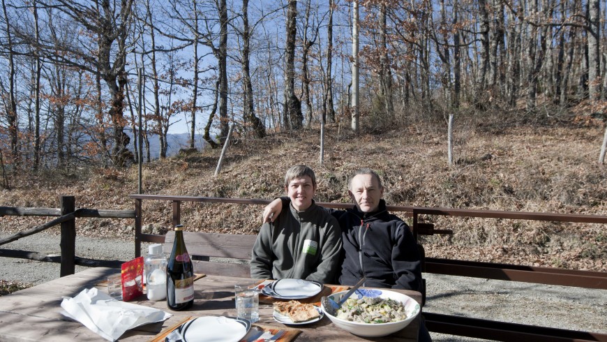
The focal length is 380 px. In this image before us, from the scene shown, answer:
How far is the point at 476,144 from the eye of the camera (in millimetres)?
10469

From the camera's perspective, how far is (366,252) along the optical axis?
2773 millimetres

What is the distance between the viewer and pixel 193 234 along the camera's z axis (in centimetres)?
370

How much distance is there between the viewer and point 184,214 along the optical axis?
9477 millimetres

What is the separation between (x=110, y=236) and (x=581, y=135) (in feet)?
43.3

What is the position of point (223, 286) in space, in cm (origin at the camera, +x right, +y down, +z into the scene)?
(-50, 72, 236)

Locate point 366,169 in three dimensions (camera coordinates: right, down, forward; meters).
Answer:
(0.51, -0.01, 3.01)

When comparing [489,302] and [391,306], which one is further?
[489,302]

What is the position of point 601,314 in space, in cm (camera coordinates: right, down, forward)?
(339, 163, 429)

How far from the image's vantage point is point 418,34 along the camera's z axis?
1598 cm

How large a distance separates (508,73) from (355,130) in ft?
20.3

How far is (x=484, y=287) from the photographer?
17.5ft

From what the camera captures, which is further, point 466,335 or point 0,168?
point 0,168

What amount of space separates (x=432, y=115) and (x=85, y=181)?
42.1ft

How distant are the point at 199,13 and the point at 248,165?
7.34m

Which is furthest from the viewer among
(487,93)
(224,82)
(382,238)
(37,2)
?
(224,82)

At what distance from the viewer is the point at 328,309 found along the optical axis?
178 centimetres

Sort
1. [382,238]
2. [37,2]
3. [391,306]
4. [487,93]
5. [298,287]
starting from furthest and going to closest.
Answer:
[487,93] → [37,2] → [382,238] → [298,287] → [391,306]

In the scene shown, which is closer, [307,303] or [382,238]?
[307,303]

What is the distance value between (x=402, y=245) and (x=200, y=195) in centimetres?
852

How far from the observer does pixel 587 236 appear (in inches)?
253

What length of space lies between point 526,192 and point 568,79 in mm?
11070

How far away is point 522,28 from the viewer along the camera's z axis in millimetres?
16609
